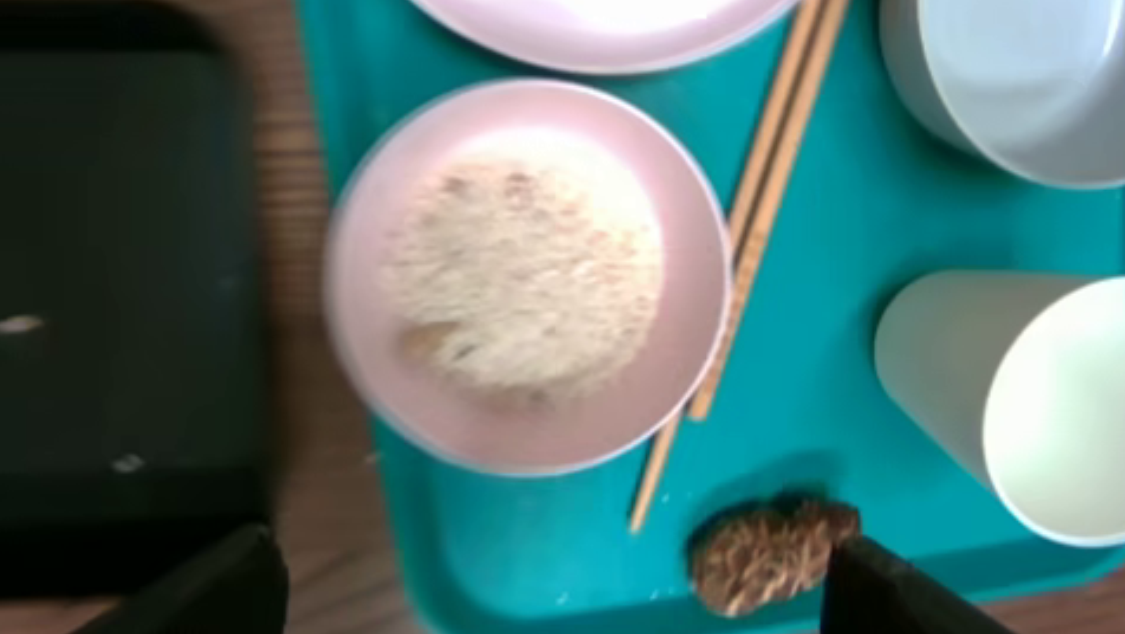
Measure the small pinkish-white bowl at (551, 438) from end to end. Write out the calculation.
Physical size: about 13.0 cm
Endpoints: (327, 277), (729, 277)
Apparent size = 729 - 327 = 402 px
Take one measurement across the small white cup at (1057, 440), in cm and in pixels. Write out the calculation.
Physical size: about 7.6 cm
Endpoints: (1054, 539), (1064, 277)
Apparent size = sqrt((1064 - 1054)^2 + (539 - 277)^2) = 262 px
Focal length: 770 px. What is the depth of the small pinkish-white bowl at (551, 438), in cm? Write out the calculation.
Distance from the camera = focal length * physical size / apparent size = 770 * 13.0 / 402 = 24.9 cm
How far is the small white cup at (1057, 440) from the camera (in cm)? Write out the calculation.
Distance from the camera = focal length * physical size / apparent size = 770 * 7.6 / 262 = 22.3 cm
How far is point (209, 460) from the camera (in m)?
0.28
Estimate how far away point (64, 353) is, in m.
0.27
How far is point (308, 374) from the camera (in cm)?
28.3
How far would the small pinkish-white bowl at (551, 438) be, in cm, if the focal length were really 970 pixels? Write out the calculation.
Distance from the camera = focal length * physical size / apparent size = 970 * 13.0 / 402 = 31.4 cm
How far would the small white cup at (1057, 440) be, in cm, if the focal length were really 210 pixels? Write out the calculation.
Distance from the camera = focal length * physical size / apparent size = 210 * 7.6 / 262 = 6.1 cm
